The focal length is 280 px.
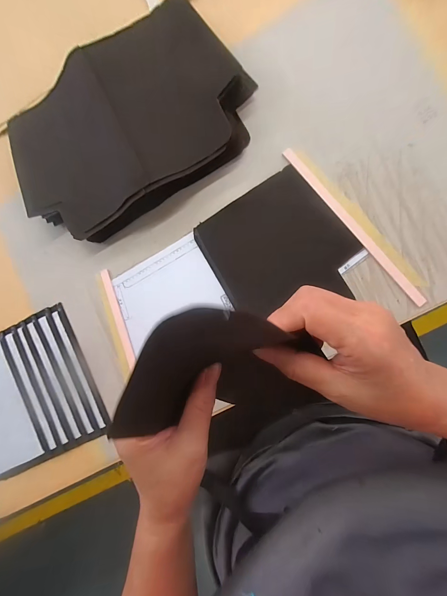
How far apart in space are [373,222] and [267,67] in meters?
0.212

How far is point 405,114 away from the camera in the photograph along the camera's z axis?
29.3 cm

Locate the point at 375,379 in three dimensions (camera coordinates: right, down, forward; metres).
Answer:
(0.095, 0.051, 0.172)

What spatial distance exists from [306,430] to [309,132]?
0.349 metres

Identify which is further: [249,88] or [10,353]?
[10,353]

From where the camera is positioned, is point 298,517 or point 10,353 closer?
point 298,517

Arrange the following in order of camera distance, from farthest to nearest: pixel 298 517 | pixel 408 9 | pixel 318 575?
1. pixel 408 9
2. pixel 298 517
3. pixel 318 575

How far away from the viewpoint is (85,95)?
0.307 meters

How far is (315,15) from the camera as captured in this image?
0.306 meters

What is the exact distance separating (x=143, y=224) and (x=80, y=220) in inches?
2.86

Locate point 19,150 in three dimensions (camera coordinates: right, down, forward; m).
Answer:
(-0.241, -0.175, 0.336)

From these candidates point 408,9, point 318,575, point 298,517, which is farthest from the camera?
point 408,9

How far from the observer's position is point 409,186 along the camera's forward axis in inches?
11.48

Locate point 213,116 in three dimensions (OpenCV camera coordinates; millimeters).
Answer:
(-10, -194, 301)

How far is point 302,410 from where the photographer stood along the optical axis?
1.199 feet

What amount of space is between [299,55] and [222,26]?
0.302ft

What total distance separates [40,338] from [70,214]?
0.161m

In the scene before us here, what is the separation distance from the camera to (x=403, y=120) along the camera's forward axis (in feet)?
0.963

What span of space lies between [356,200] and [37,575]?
8.519 feet

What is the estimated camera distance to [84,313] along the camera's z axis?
35.3 cm

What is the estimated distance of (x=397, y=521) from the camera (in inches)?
7.79

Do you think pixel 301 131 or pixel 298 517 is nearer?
pixel 298 517

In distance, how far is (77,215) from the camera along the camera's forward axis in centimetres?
33.0
